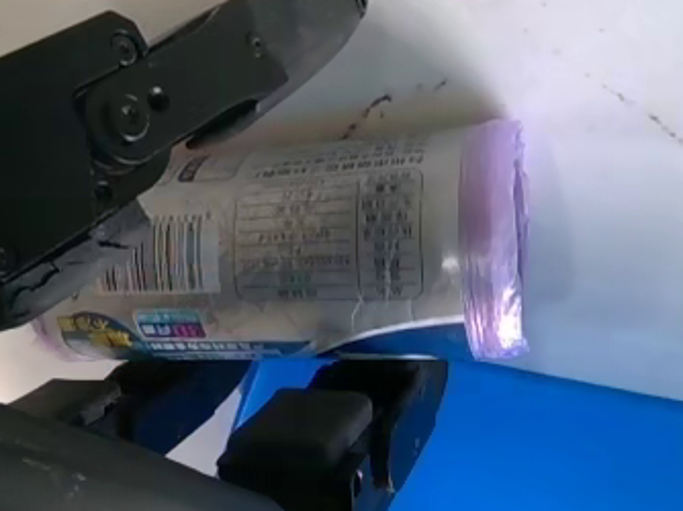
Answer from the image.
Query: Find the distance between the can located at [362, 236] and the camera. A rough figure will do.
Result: Approx. 6 inches
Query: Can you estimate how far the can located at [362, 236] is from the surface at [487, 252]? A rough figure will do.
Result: Approx. 1 inch
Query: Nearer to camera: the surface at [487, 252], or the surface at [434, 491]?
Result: The surface at [487, 252]
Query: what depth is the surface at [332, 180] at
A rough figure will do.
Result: Approx. 6 inches
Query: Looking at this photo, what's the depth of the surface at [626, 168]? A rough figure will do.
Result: Approx. 7 inches
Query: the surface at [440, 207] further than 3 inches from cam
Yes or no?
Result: Yes
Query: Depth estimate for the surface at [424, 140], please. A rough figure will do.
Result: Approx. 6 inches
